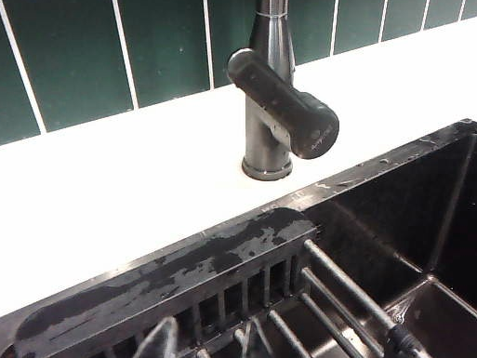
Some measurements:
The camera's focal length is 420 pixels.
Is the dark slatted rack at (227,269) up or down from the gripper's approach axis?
It's down in the gripper's frame.
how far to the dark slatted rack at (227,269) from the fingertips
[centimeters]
Estimated at 19.8 cm.
